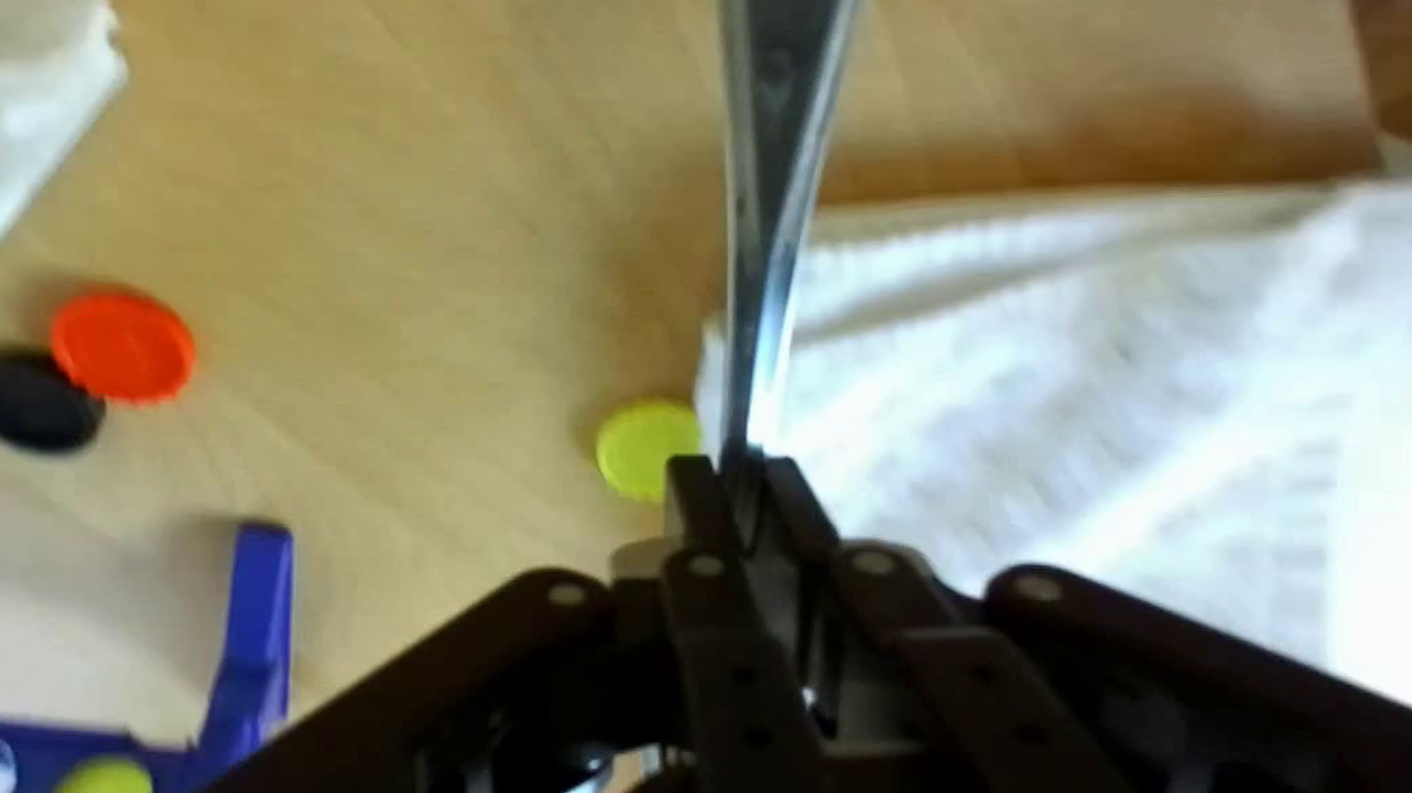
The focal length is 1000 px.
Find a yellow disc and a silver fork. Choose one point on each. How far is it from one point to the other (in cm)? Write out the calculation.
Yellow disc: at (642, 448), depth: about 25.4 cm
Silver fork: at (792, 67), depth: about 12.3 cm
Offset in the image plane: about 5.4 cm
Depth offset = 25.4 - 12.3 = 13.1 cm
Distance = sqrt(offset in the image plane^2 + depth offset^2) = sqrt(5.4^2 + 13.1^2) = 14.2 cm
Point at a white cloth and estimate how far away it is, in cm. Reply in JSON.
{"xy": [1044, 420], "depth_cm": 22.2}
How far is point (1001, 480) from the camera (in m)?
0.23
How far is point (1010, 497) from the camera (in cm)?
23.4
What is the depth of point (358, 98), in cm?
19.9
